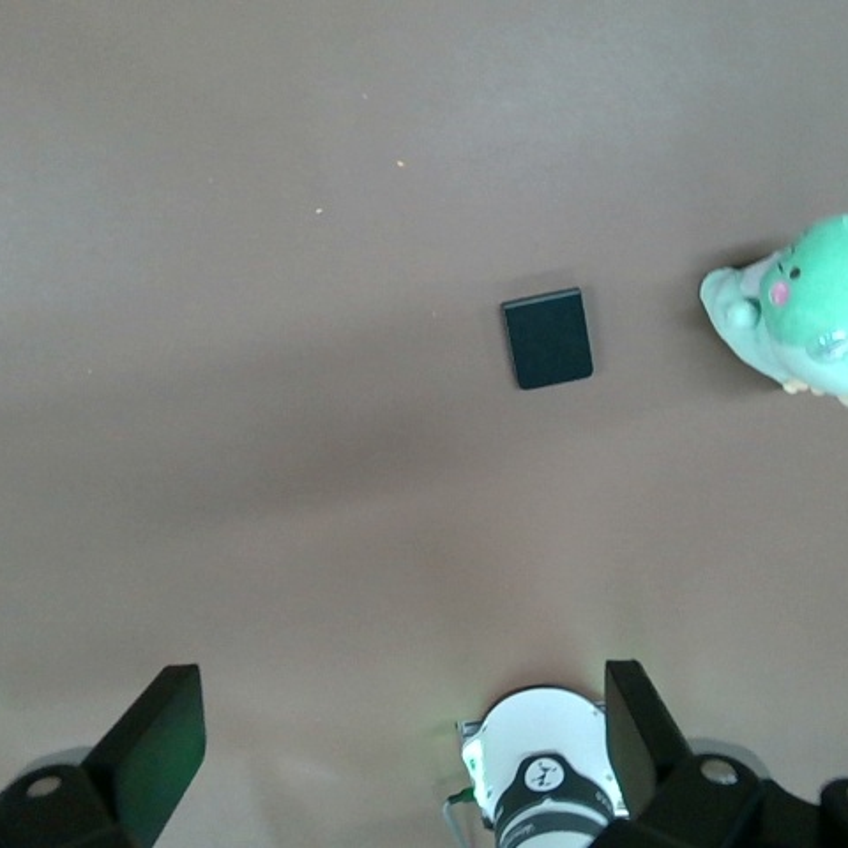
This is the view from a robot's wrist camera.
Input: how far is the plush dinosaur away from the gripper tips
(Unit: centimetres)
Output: 41.6 cm
